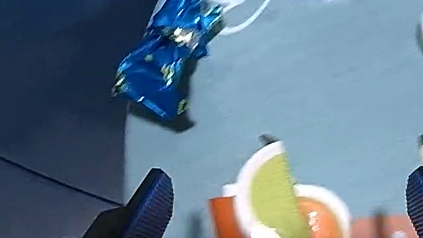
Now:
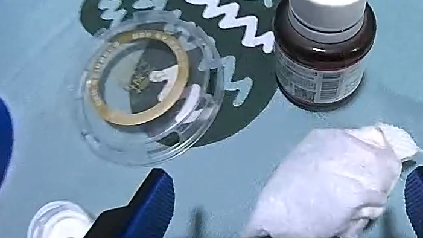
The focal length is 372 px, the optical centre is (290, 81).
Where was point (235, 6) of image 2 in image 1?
out of view
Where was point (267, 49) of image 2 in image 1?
out of view
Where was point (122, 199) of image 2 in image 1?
out of view
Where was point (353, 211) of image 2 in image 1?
out of view
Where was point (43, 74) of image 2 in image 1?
out of view
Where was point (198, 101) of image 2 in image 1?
out of view
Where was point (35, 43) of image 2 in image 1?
out of view
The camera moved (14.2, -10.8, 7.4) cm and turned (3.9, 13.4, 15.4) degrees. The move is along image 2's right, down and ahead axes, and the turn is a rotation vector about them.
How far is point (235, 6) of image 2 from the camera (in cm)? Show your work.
Match in image 1: out of view, so can't triangulate
Estimated depth ≈ 21.6 cm
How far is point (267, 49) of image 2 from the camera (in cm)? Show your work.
Match in image 1: out of view, so can't triangulate
Estimated depth ≈ 20.1 cm
